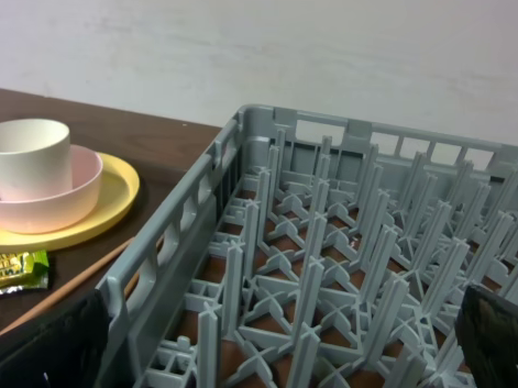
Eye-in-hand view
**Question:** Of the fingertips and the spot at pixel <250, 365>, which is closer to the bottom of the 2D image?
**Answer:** The spot at pixel <250, 365>

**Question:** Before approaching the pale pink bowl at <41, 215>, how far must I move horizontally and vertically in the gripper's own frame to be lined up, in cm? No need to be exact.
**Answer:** Left 22 cm, down 9 cm

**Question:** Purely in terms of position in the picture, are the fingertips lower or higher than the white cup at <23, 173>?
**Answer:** Lower

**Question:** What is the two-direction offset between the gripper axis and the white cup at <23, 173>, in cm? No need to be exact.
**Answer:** Left 22 cm, down 4 cm

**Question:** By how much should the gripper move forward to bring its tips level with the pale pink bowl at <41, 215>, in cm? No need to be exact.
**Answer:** Roughly 21 cm

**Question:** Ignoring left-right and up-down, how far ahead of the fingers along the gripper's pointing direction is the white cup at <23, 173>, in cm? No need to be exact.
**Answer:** Roughly 21 cm

